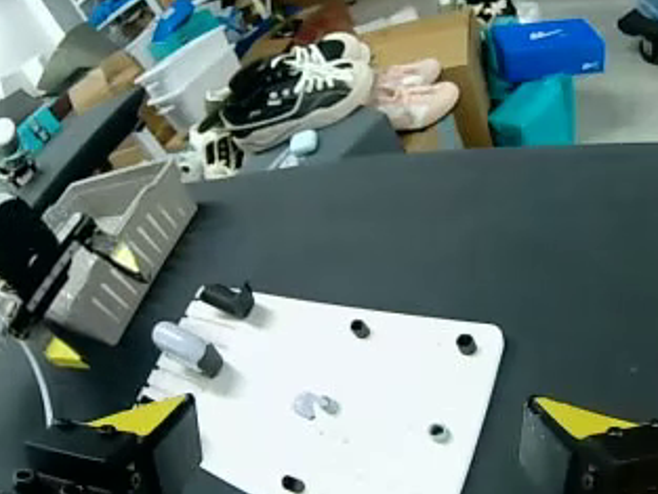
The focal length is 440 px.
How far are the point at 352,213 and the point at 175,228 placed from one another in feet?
0.82

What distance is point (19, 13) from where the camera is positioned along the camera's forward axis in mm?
3400

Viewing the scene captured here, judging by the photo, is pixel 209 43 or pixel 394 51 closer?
pixel 394 51

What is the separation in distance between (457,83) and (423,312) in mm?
890

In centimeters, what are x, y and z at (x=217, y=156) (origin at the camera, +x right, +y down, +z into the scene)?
(-25.5, -20.4, 97.4)

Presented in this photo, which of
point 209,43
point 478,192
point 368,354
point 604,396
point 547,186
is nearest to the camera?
point 604,396

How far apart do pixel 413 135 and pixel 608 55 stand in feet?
4.71

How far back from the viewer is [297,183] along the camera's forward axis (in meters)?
0.50

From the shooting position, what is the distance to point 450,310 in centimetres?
30.6

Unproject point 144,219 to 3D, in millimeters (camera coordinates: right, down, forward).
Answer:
(-221, -32, 497)

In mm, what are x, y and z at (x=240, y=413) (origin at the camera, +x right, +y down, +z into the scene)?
(-69, 128, 321)

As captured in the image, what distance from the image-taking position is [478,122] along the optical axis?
3.655ft

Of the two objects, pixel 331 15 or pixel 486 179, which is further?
pixel 331 15

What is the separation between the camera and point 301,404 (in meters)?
0.27

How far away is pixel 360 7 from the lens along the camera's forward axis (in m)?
3.22

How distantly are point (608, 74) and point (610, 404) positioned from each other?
6.047 ft

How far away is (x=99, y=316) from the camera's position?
44.3 cm

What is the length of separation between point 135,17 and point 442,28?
383.1 cm

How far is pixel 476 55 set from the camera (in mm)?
1121

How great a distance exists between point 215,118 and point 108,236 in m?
0.60

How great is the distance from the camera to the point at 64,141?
60.45 inches

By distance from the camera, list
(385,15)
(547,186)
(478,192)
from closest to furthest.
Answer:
(547,186)
(478,192)
(385,15)

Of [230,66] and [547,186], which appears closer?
[547,186]
